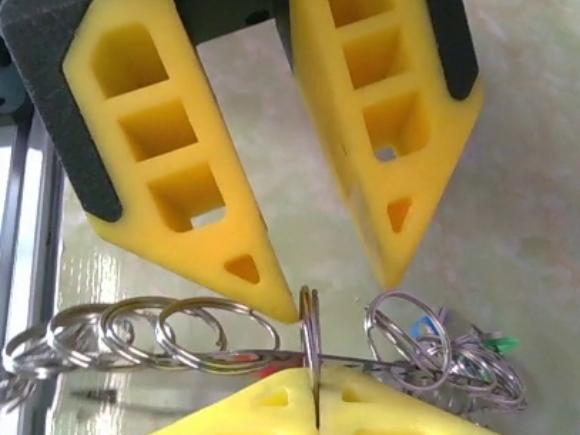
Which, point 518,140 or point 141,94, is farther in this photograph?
point 518,140

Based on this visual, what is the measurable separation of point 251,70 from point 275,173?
0.07 m

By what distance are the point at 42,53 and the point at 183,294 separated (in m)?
0.20

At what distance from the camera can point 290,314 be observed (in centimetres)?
9.8

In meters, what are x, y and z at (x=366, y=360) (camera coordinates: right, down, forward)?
(0.032, 0.058, 0.231)

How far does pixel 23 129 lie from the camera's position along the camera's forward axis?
32.7 cm

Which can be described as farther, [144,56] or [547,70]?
[547,70]

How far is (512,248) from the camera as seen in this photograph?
28.1 centimetres

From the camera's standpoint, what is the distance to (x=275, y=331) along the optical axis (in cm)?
25.9

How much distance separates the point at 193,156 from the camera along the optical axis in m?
0.09

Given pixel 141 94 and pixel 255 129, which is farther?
pixel 255 129

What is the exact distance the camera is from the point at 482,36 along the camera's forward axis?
1.125 feet

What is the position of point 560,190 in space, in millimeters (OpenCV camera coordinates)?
(146, -15, 294)

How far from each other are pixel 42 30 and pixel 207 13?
57 millimetres

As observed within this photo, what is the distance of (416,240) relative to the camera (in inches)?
3.88

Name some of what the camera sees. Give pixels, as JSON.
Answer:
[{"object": "keyring", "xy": [254, 365]}, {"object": "keys", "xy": [459, 362]}, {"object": "small split ring", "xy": [309, 328]}]

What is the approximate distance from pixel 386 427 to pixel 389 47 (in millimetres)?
61

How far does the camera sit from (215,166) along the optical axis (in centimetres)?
9.2
